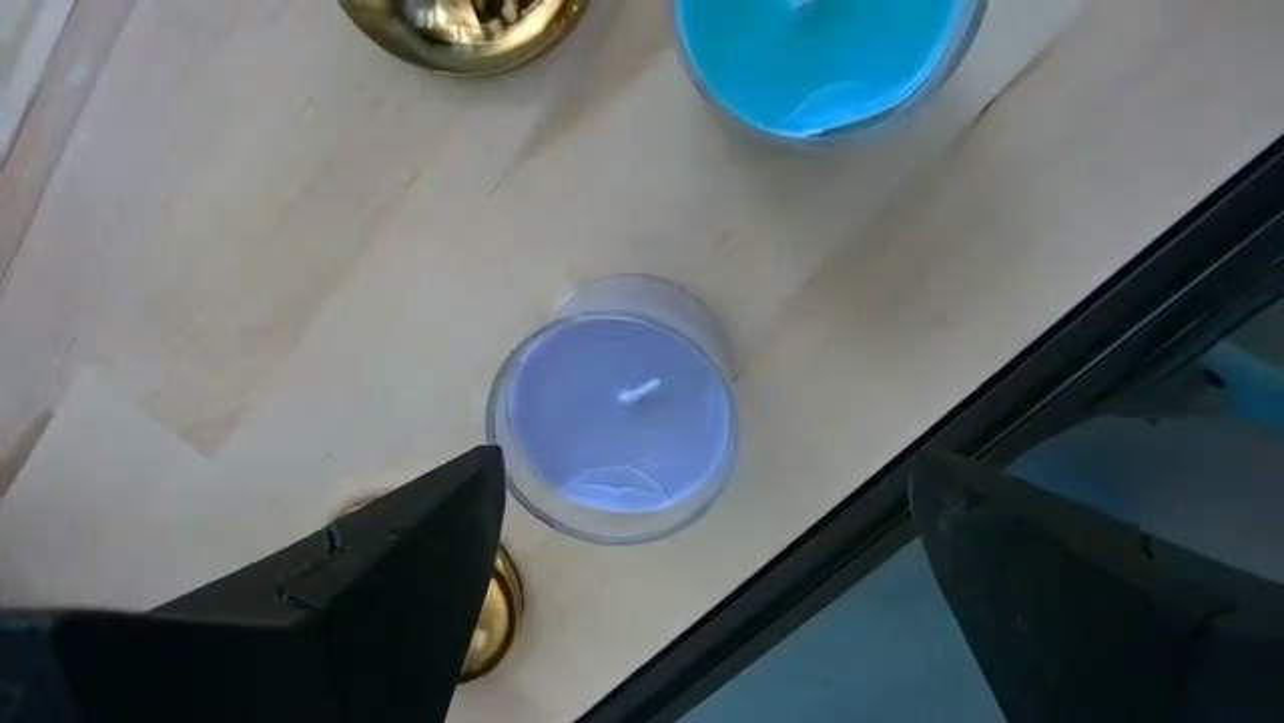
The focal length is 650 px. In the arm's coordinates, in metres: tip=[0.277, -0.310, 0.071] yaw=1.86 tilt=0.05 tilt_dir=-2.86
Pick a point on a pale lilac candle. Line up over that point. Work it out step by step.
Pale lilac candle: pixel (614, 436)
Where the gripper would land: (695, 418)
Offset right in the picture: about -0.017 m
Offset up in the picture: about -0.004 m
Picture right, in the arm's axes = (cos(yaw), sin(yaw)) = (cos(1.86), sin(1.86)) = (-0.285, 0.958)
Picture up, in the arm's axes = (-sin(yaw), cos(yaw)) = (-0.958, -0.285)
Move = offset right * picture right + offset up * picture up = -0.017 * (-0.285, 0.958) + (-0.004) * (-0.958, -0.285) = (0.009, -0.015) m
Target = tip + move = (0.277, -0.310) + (0.009, -0.015) = (0.286, -0.325) m
Length of the move = sqrt(0.009^2 + (-0.015)^2) = 0.017 m
Lined up already (within 0.02 m)? 0.017 < 0.02, so yes
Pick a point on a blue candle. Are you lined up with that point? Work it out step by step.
Blue candle: pixel (827, 57)
Where the gripper would land: (695, 418)
Offset right in the picture: about 0.021 m
Offset up in the picture: about 0.069 m
Picture right, in the arm's axes = (cos(yaw), sin(yaw)) = (cos(1.86), sin(1.86)) = (-0.285, 0.958)
Picture up, in the arm's axes = (-sin(yaw), cos(yaw)) = (-0.958, -0.285)
Move = offset right * picture right + offset up * picture up = 0.021 * (-0.285, 0.958) + 0.069 * (-0.958, -0.285) = (-0.072, 0.000) m
Target = tip + move = (0.277, -0.310) + (-0.072, 0.000) = (0.205, -0.310) m
Length of the move = sqrt((-0.072)^2 + 0.000^2) = 0.072 m
Lined up (within 0.02 m)? 0.072 >= 0.02, so no
